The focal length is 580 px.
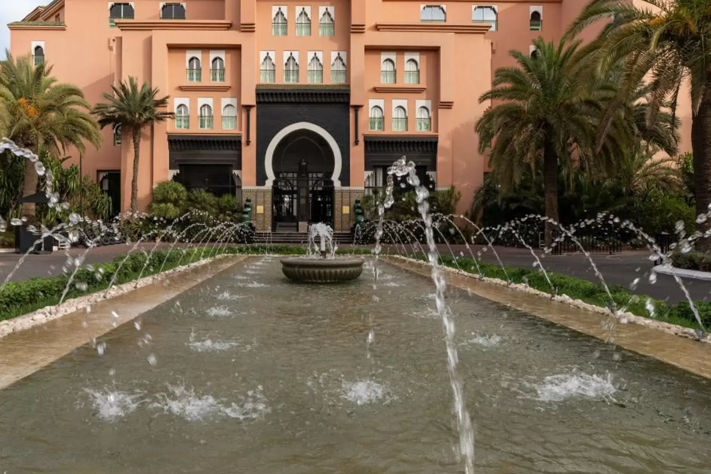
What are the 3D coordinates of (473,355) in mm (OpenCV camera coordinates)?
(1247, 1259, 6314)

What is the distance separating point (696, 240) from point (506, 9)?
2887 cm

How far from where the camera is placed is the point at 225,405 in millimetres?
4418

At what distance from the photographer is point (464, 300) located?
1046 centimetres

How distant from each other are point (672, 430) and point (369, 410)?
2.09 meters

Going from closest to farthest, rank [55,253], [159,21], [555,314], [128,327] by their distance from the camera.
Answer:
[128,327] < [555,314] < [55,253] < [159,21]

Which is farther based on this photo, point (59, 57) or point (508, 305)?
point (59, 57)

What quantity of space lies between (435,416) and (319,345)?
242cm

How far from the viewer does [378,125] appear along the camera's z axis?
111ft

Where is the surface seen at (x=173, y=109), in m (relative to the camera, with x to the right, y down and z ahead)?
(-10.67, -7.47, 32.98)

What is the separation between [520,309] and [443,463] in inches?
239

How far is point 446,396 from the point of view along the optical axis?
4858mm

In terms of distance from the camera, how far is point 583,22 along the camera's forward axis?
17.0m

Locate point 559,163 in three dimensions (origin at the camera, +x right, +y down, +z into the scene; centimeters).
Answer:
(857, -311, 2511)

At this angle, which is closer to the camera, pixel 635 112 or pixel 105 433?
pixel 105 433

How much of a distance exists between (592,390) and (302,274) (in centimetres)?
813

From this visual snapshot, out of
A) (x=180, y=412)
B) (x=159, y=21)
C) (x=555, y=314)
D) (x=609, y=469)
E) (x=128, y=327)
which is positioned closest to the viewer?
(x=609, y=469)

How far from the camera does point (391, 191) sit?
104 ft

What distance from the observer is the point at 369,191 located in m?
33.0

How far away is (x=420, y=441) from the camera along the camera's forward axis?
385cm

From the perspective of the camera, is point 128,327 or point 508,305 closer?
point 128,327

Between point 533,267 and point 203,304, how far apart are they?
35.5 feet

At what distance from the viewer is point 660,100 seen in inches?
593
